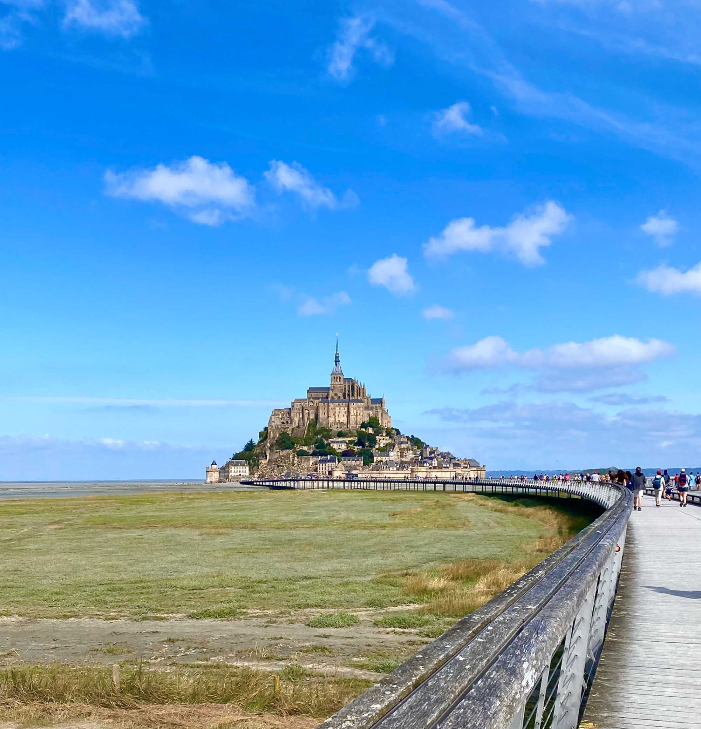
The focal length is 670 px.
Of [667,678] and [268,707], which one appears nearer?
[667,678]

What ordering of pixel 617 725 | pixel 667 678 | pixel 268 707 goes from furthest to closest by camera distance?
pixel 268 707
pixel 667 678
pixel 617 725

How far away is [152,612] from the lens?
14.3 meters

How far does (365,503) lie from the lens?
6241 cm

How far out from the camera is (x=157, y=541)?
28641mm

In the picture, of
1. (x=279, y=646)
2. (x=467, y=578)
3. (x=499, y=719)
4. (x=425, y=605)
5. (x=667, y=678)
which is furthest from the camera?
(x=467, y=578)

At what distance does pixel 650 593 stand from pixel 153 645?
319 inches

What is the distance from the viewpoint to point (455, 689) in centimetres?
224

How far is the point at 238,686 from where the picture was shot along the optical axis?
909cm

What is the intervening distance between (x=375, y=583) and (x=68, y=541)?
17.4m

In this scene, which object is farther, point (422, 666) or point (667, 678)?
point (667, 678)

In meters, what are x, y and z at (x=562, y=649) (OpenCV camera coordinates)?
(1.44, 1.94, 4.54)

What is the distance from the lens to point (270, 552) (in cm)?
2431

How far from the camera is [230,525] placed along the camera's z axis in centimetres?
3641

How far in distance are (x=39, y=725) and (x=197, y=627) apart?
510cm

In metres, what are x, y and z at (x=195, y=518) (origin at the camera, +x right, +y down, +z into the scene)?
(-9.88, 9.78, 42.50)

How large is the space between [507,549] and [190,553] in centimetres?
1175

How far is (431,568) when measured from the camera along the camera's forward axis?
19.6m

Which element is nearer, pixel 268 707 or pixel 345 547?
pixel 268 707

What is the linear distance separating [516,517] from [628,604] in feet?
129

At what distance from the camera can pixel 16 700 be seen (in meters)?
8.57

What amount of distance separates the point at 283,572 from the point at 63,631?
7.55 metres

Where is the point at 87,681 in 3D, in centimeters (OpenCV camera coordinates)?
(-362, 435, 918)
